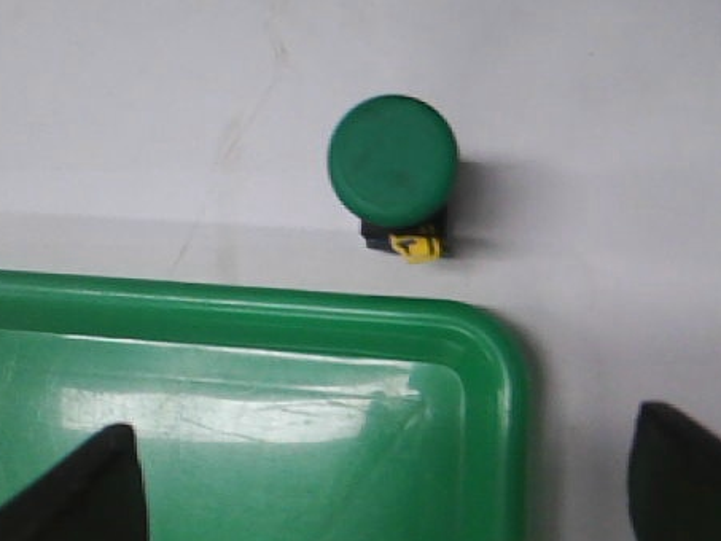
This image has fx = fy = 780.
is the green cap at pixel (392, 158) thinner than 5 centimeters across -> yes
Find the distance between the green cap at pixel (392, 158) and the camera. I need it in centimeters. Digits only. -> 22.8
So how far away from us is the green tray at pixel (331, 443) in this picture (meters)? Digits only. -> 0.291
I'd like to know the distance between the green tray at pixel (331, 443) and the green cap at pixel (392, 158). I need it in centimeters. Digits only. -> 11.8
